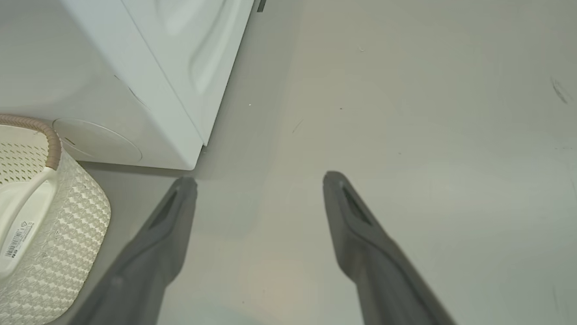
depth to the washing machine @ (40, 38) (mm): 229
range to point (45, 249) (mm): 303
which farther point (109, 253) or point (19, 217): point (109, 253)
